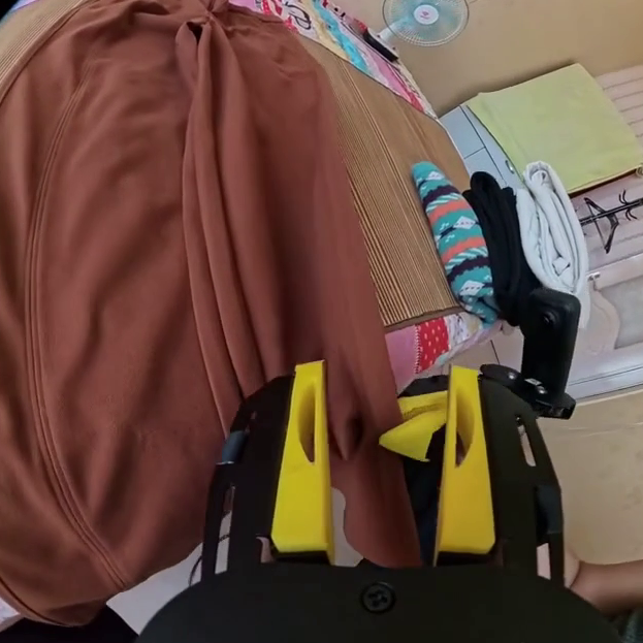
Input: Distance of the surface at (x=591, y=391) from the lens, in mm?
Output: Around 1532 millimeters.
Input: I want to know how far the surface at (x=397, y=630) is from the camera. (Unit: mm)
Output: Roughly 31 millimeters from the viewpoint.
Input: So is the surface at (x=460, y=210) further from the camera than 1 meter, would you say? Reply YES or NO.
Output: NO
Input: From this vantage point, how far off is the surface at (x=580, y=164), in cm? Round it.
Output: 125 centimeters or so.
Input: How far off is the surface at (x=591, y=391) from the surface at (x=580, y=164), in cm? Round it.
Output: Best guess: 169 centimeters.
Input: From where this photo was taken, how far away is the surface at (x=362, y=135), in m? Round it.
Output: It's roughly 0.54 meters from the lens.
